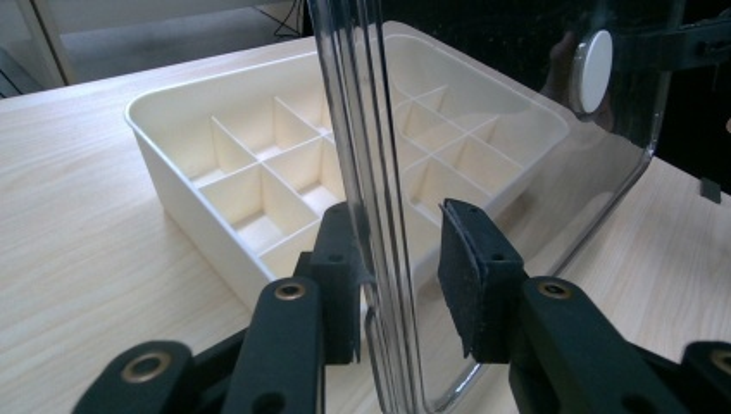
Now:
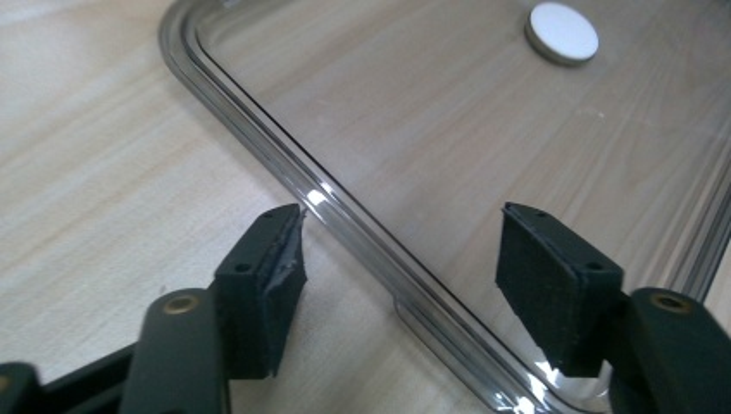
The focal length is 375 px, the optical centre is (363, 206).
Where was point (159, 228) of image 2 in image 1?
out of view
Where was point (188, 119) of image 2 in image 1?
out of view
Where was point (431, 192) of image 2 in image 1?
out of view
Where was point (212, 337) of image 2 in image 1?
on the gripper
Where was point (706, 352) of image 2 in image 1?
on the gripper
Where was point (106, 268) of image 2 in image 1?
out of view
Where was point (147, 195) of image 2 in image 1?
out of view
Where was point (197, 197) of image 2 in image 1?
out of view
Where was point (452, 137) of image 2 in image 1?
out of view
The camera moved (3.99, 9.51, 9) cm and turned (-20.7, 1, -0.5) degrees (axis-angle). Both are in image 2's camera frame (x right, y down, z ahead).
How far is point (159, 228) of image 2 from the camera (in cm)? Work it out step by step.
In image 1: out of view, so can't triangulate
Estimated depth ≈ 10.7 cm
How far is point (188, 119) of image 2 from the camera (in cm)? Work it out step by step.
In image 1: out of view, so can't triangulate
Estimated depth ≈ 12.2 cm
